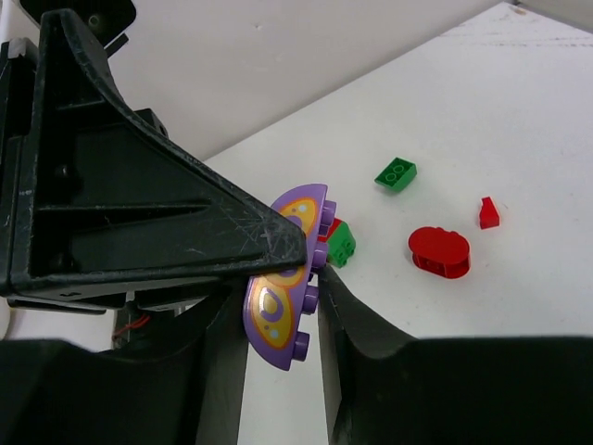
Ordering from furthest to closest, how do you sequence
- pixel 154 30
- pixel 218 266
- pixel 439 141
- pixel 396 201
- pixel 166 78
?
pixel 166 78
pixel 154 30
pixel 439 141
pixel 396 201
pixel 218 266

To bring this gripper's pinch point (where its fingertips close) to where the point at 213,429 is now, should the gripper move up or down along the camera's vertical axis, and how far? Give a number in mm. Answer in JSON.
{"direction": "down", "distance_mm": 22}

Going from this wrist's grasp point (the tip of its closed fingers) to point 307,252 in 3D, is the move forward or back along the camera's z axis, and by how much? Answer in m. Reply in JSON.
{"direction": "back", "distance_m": 0.027}

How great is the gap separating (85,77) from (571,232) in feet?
1.415

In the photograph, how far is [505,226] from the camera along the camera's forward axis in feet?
1.312

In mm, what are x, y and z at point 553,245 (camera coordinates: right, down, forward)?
(259, 20, 368)

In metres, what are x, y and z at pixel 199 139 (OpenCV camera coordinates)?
(-0.192, -0.166, 0.710)

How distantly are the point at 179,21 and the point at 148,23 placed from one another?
4.5cm

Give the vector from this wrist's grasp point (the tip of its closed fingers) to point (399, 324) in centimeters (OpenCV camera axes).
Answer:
(11.1, 8.4, 23.2)

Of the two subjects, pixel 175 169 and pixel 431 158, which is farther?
pixel 431 158

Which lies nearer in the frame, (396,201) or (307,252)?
(307,252)

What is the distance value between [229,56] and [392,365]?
664 mm

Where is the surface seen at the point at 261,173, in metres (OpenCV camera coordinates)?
(-0.063, -0.087, 0.627)

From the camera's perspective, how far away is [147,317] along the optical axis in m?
0.514

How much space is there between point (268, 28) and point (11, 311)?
0.693 metres

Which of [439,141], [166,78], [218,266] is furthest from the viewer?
[166,78]

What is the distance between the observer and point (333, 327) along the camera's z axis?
0.276ft

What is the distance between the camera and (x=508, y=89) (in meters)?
0.521

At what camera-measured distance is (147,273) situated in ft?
0.360

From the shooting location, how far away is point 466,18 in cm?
67.5

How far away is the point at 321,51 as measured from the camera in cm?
65.2

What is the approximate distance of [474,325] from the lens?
35.2cm

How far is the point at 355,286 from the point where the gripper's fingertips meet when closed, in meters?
0.293

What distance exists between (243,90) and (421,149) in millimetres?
340

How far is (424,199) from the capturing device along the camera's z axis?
1.521 feet

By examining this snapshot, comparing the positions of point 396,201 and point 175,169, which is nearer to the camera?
point 175,169

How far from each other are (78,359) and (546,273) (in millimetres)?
416
